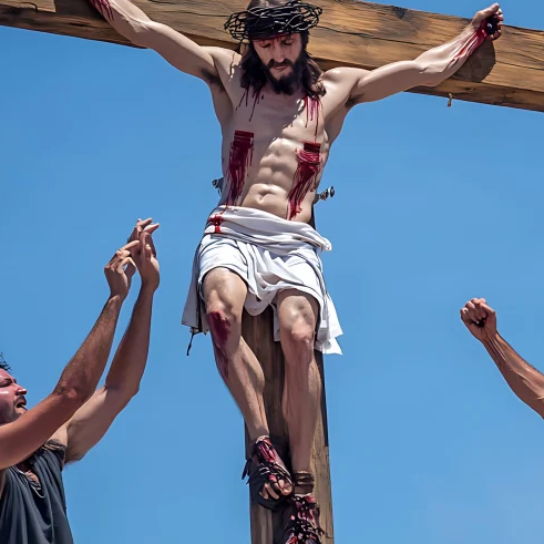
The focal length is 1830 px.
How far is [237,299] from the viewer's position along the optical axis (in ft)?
22.0

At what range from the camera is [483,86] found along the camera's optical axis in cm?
777

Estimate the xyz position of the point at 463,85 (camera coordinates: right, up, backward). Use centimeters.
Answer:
(81, 79, -772)

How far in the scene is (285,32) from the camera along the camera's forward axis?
707cm

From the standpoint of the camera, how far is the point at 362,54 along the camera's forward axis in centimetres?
747

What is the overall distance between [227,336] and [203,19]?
1323mm

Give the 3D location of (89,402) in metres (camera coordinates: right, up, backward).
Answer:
(-0.67, -0.48, -6.75)

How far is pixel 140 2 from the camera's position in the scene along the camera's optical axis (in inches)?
279

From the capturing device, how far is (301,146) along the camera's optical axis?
7.04m

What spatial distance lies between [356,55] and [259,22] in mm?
545

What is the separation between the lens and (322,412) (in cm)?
691

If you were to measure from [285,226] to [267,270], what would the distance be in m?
0.21

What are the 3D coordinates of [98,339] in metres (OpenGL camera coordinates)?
(-0.59, -0.23, -6.22)

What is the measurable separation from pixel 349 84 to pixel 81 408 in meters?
1.69

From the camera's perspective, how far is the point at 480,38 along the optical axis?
773 centimetres

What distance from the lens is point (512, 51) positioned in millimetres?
7854

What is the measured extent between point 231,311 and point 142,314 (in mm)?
321

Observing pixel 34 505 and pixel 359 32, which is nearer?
pixel 34 505

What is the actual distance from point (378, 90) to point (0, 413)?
207 centimetres
